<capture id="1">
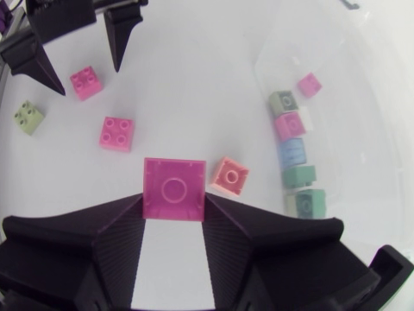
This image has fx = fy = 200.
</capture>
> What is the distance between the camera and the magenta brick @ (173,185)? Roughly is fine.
approximately 98 mm
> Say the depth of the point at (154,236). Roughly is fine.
approximately 186 mm
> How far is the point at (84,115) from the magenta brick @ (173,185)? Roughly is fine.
approximately 169 mm
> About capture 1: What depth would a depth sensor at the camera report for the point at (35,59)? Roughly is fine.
approximately 109 mm
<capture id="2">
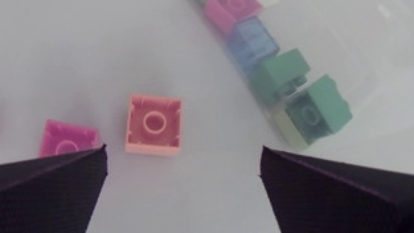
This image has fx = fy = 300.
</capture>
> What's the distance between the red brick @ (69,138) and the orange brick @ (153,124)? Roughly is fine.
approximately 51 mm
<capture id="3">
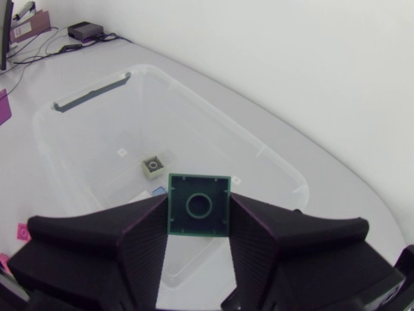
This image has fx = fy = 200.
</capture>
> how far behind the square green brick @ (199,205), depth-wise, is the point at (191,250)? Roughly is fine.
approximately 186 mm
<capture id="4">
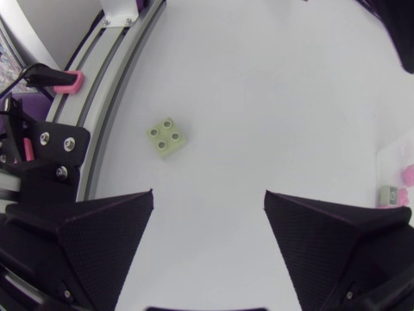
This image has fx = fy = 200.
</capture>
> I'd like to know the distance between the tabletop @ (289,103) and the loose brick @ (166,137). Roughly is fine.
approximately 166 mm
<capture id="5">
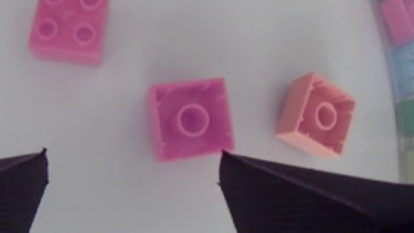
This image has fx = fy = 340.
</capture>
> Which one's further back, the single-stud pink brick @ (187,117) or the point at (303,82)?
the point at (303,82)
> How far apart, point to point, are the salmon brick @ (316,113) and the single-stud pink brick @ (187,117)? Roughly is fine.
approximately 63 mm
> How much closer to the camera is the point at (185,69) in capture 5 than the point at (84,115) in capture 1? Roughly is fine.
33 mm
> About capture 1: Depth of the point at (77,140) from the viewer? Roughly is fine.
approximately 186 mm
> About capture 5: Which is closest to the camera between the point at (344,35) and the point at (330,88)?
the point at (330,88)
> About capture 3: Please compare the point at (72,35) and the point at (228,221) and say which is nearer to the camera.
the point at (228,221)
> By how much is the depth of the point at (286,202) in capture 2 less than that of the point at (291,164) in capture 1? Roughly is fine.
130 mm
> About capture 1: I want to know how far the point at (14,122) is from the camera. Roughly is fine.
approximately 163 mm
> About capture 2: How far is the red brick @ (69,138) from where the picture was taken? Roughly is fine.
approximately 159 mm
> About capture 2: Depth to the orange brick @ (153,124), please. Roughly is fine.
approximately 176 mm
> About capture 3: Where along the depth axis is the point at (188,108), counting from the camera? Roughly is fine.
approximately 241 mm
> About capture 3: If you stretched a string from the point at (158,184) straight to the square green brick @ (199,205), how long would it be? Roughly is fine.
approximately 261 mm
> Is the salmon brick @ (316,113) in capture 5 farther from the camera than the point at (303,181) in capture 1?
no
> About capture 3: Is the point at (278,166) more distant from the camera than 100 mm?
yes
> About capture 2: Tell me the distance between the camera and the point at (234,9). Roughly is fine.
approximately 215 mm
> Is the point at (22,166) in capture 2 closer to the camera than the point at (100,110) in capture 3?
yes
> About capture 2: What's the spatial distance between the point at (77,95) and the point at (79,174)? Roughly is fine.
approximately 115 mm
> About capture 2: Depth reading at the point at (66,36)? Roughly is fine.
approximately 198 mm
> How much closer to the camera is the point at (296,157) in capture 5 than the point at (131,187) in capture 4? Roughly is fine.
27 mm
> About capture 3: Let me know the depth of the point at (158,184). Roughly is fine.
approximately 344 mm
